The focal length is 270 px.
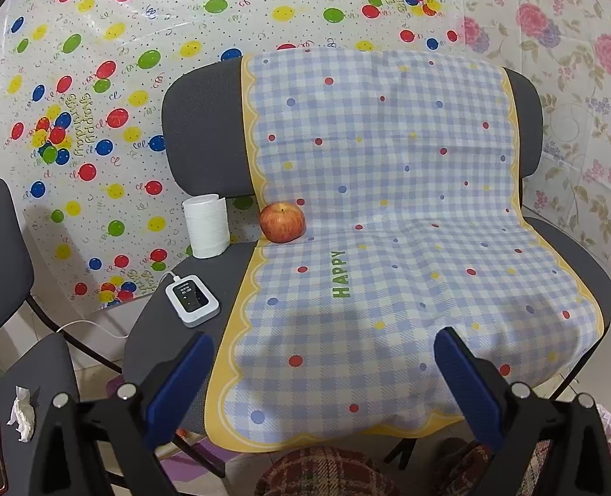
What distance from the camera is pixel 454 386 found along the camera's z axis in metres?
0.081

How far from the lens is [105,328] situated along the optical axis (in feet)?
2.279

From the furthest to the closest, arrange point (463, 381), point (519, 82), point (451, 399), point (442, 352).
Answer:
point (519, 82)
point (451, 399)
point (442, 352)
point (463, 381)

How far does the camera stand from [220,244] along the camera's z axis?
0.487 metres

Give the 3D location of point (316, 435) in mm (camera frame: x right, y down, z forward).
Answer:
(9, 188, 227)

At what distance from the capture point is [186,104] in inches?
17.25

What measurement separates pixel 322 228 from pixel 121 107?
52.4 cm

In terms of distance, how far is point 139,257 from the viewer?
25.01 inches

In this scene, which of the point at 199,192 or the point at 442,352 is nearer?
the point at 442,352

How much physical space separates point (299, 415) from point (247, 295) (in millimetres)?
200

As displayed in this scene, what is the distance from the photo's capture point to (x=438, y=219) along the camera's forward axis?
505 mm

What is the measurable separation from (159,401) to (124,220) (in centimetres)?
66.4

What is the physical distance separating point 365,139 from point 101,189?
1.964 ft

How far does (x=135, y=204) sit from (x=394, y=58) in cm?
65.2

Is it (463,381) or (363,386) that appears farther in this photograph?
(363,386)

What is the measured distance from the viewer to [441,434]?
20.45 inches

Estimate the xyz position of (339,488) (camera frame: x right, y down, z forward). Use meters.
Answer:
(0.031, 0.259, 0.208)

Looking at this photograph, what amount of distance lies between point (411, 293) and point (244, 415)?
0.820 feet

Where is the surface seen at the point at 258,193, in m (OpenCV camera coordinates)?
(-0.091, -0.105, 0.515)

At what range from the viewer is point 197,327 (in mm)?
341

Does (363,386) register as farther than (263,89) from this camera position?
No

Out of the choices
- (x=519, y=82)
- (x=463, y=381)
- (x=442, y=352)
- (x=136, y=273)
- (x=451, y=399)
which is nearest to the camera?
(x=463, y=381)

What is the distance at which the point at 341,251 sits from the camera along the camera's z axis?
0.446 m
